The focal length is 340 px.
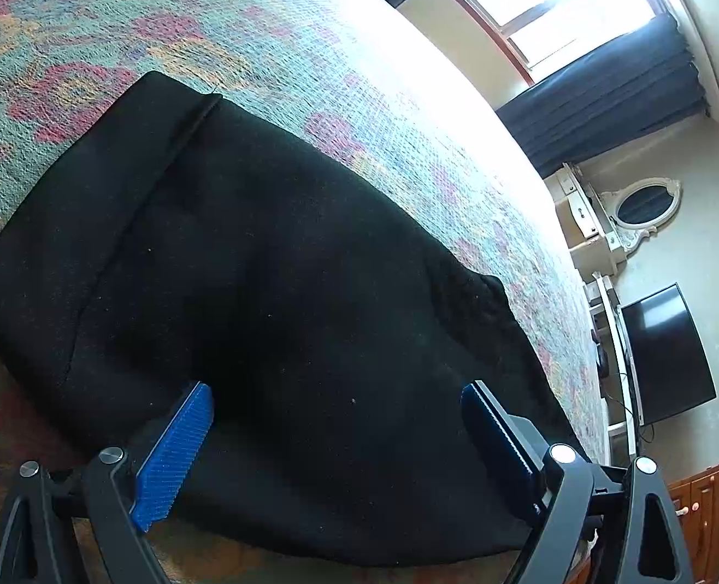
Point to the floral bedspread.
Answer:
(61, 64)

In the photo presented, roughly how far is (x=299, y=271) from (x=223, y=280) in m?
0.038

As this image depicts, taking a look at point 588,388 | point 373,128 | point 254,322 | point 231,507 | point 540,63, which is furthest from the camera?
point 540,63

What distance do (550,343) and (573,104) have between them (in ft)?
10.085

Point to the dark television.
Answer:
[667, 354]

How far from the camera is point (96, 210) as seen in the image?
8.7cm

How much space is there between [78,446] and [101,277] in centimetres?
5.7

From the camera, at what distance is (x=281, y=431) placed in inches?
4.79

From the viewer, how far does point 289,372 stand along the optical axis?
0.130m

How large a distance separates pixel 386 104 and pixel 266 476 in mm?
419

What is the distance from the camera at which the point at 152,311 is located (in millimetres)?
99

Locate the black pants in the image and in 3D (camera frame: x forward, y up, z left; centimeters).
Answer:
(252, 310), at (13.0, -0.7, 4.3)

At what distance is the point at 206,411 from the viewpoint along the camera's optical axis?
98 millimetres

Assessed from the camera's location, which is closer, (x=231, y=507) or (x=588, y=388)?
(x=231, y=507)

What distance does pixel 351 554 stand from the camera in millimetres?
119

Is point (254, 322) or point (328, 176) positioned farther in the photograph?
point (328, 176)

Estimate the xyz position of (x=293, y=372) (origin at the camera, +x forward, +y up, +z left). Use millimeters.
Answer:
(131, -32, 26)

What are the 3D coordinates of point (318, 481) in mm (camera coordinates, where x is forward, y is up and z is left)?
(123, -79, 16)

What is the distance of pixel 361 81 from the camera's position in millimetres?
365

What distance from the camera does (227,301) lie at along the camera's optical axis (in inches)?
4.83

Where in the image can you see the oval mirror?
[646,206]
